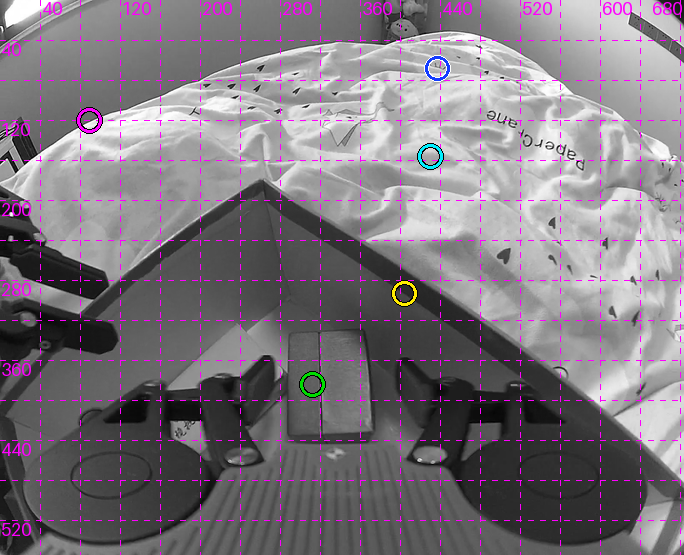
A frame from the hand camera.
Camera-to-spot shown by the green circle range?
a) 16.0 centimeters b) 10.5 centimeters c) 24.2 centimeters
a
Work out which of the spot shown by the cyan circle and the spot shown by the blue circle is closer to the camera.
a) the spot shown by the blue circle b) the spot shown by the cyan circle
b
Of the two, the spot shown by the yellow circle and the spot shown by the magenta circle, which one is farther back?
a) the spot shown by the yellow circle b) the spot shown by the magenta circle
b
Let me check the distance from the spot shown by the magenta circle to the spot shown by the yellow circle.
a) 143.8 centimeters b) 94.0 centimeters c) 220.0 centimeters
a
